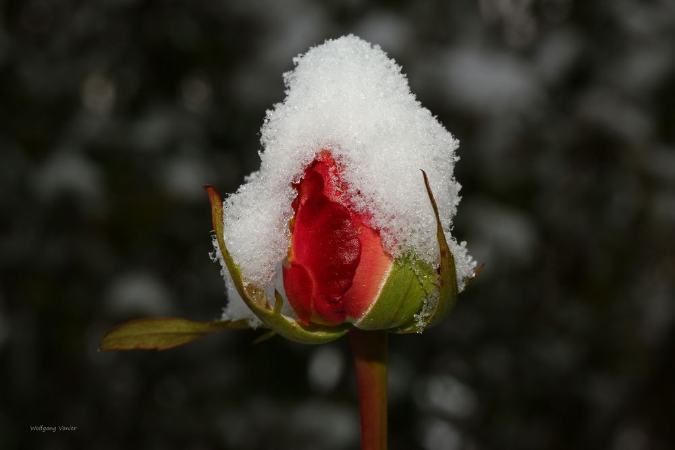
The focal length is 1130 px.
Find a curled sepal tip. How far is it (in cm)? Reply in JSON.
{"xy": [260, 297], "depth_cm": 18.0}
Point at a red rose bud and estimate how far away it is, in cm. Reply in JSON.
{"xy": [348, 261], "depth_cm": 17.2}
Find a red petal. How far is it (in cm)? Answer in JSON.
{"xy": [320, 254], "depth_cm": 17.2}
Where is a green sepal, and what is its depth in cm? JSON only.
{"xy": [442, 285], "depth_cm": 17.2}
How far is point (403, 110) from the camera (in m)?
0.179
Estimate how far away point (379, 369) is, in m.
0.180
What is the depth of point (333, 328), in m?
0.180
